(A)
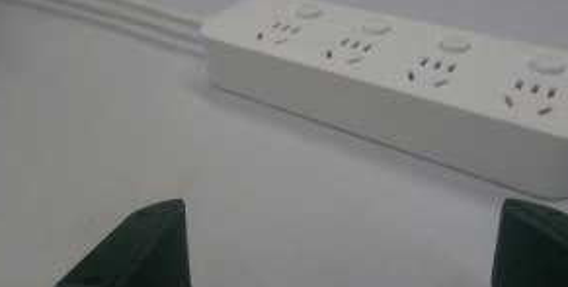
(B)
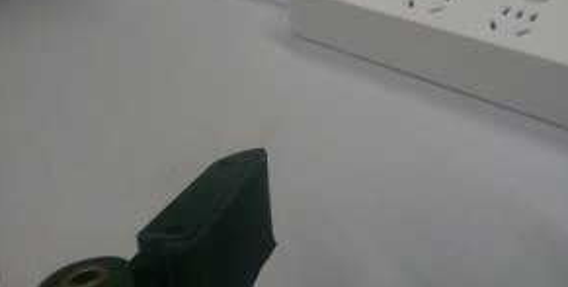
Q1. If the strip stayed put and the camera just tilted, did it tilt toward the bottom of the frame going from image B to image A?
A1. No.

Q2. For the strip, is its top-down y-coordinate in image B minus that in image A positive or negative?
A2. Negative.

